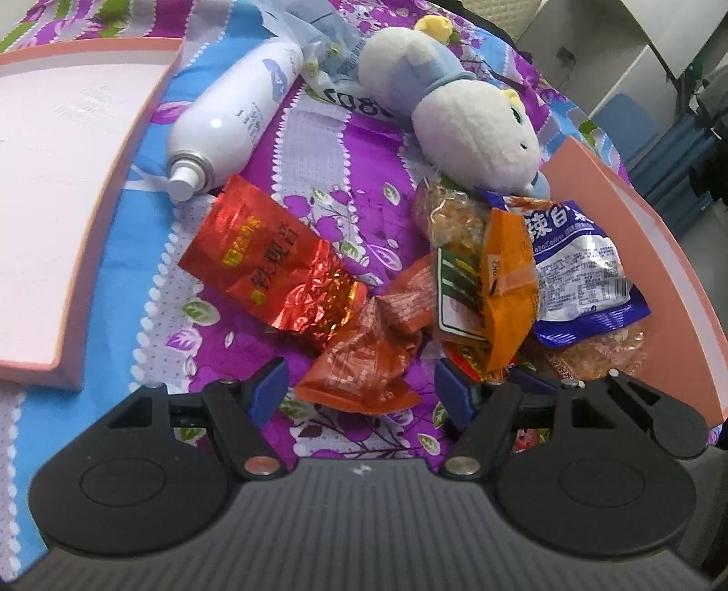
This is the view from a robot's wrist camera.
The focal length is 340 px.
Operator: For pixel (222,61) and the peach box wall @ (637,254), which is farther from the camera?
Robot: pixel (222,61)
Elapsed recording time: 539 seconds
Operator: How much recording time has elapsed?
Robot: The elapsed recording time is 539 seconds.
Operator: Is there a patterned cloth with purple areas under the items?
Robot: Yes, there is.
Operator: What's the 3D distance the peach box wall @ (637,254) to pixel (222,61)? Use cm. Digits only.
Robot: 46.6
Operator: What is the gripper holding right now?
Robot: Nothing; its jaws are open.
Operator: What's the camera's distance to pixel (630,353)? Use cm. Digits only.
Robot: 20.1
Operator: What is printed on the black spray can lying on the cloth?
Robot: The can lying on the cloth is white, not black, and it has a blue design on it.
